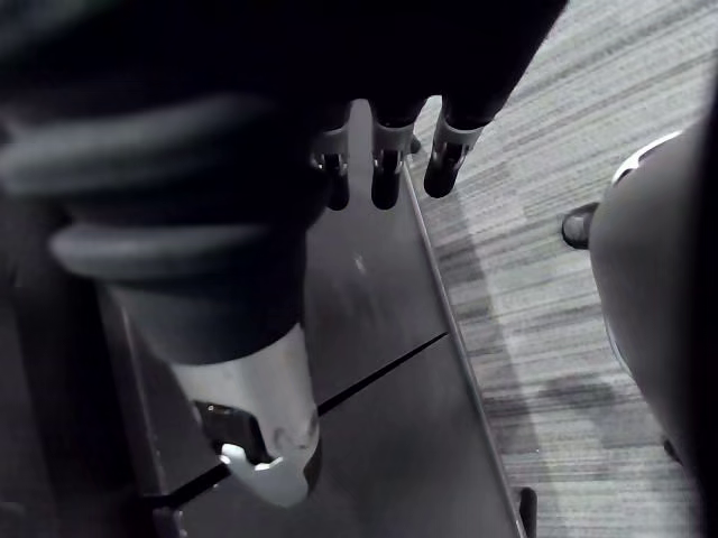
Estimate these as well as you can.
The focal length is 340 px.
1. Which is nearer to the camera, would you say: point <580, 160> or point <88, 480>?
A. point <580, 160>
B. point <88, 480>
B.
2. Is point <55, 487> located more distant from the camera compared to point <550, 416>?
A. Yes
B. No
B.
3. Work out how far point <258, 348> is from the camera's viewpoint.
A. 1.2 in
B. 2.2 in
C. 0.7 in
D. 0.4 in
B.
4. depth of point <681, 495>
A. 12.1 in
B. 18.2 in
B.
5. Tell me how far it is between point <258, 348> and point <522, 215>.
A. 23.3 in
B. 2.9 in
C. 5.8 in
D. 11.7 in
A.
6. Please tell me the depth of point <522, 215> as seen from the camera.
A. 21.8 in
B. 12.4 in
A.
